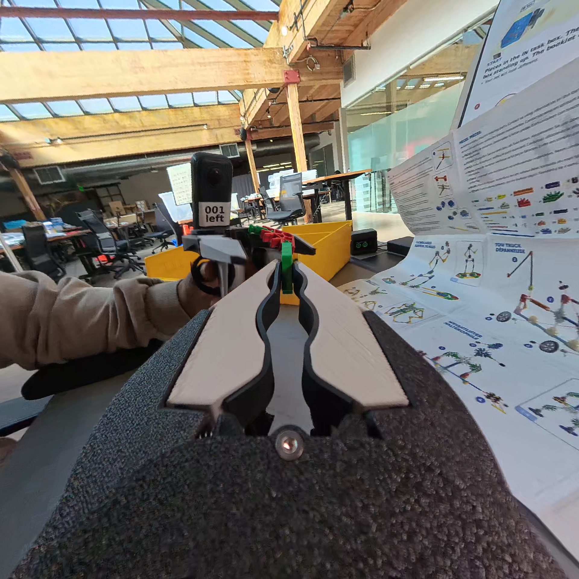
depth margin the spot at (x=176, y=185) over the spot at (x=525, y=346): 1.9 m
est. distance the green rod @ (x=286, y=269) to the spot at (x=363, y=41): 6.6 m
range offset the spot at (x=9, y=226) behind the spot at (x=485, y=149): 4.4 m
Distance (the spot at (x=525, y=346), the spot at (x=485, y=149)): 0.2 m
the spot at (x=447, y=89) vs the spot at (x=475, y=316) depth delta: 3.3 m
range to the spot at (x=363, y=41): 4.6 m
